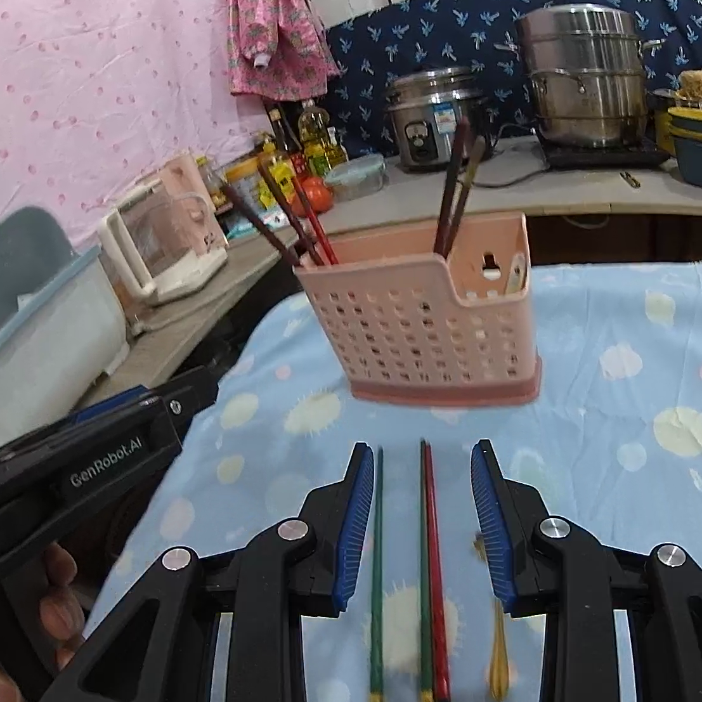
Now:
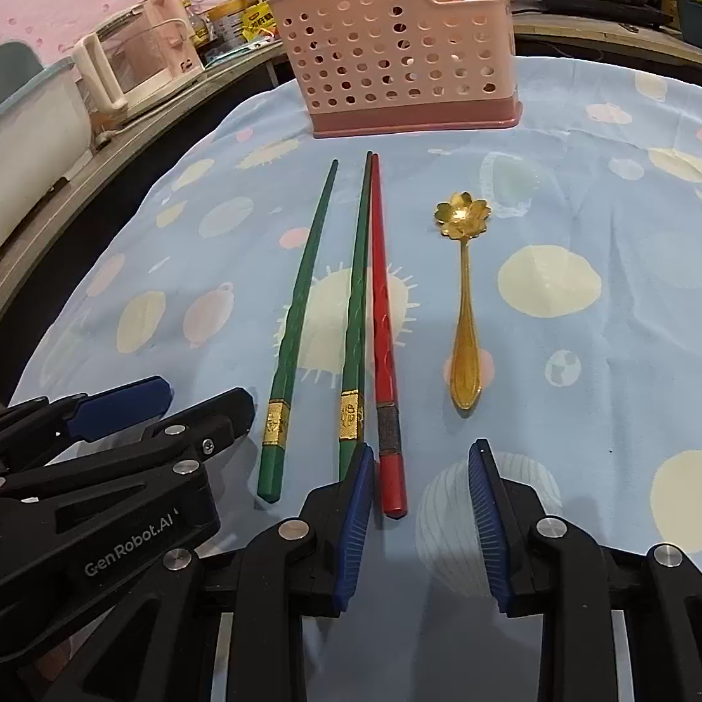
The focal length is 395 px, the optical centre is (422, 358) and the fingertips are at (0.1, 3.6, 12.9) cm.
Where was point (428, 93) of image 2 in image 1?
[457, 378]
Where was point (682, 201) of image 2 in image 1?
[676, 486]
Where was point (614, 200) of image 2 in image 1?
[619, 497]
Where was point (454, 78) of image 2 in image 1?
[481, 365]
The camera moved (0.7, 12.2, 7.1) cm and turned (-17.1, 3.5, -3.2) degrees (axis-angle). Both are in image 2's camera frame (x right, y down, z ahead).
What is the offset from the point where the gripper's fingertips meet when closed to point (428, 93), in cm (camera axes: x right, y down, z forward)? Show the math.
Match in image 1: (457, 378)
Lens distortion: too large to triangulate
Estimated depth ≈ 25.1 cm
Right of the camera ≈ 0.5 cm
Down from the camera ≈ -20.2 cm
Offset = (right, down, depth) - fingertips = (0.5, -20.2, 25.1) - (0.1, 3.6, 12.9) = (0.4, -23.8, 12.2) cm
Between the fingers? no
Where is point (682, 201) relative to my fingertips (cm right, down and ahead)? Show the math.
Match in image 1: (676, 486)
Lens distortion: too large to triangulate
Estimated depth ≈ 18.2 cm
Right of the camera ≈ 15.4 cm
Down from the camera ≈ -9.3 cm
Offset = (right, down, depth) - fingertips = (15.4, -9.3, 18.2) - (0.1, 3.6, 12.9) = (15.3, -12.9, 5.3) cm
Between the fingers? no
